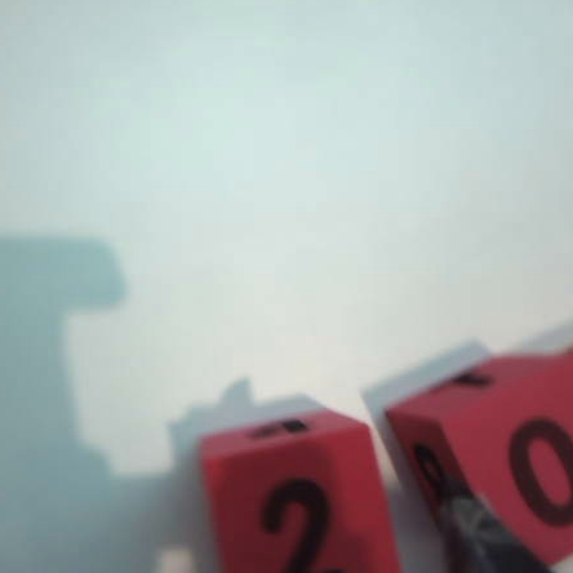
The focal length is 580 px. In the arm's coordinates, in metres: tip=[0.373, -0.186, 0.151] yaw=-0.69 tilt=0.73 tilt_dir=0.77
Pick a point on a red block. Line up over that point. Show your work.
Red block: at (293, 483)
Going straight down, the gripper lands at: (204, 455)
Offset right in the image ≈ 0.025 m
Offset up in the image ≈ -0.007 m
Image right, in the arm's axes = (cos(yaw), sin(yaw)) = (cos(-0.69), sin(-0.69)) = (0.771, -0.637)
Image up, in the arm's axes = (-sin(yaw), cos(yaw)) = (0.637, 0.771)
Move = offset right × image right + offset up × image up = 0.025 × (0.771, -0.637) + (-0.007) × (0.637, 0.771) = (0.015, -0.021) m
New position = tip + move = (0.373, -0.186) + (0.015, -0.021) = (0.388, -0.207) m
Distance to move = √(0.015² + (-0.021)²) = 0.026 m
Lined up to begin with (within 0.02 m)? 0.026 ≥ 0.02, so no
